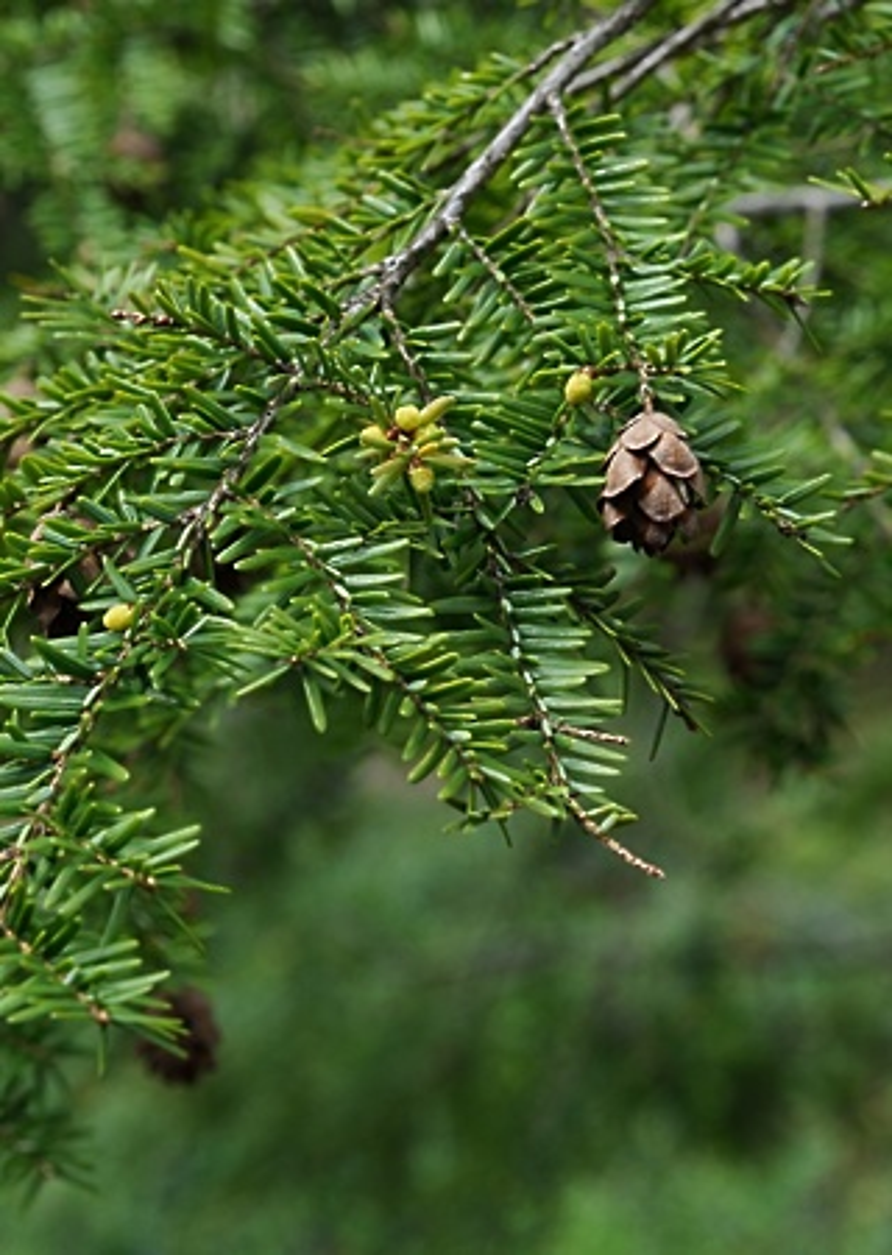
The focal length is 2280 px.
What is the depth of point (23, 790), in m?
0.310
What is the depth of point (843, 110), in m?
0.419
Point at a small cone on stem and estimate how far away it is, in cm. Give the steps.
Pixel: (650, 483)
Edges: (648, 553), (656, 411)
Size in the image = √((656 - 648)² + (553 - 411)²) = 142 px
Physical size ≈ 2.0 cm
Distance = focal length × physical size / size in the image = 2280 × 2.0 / 142 = 32.1 cm
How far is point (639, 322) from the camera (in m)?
0.339
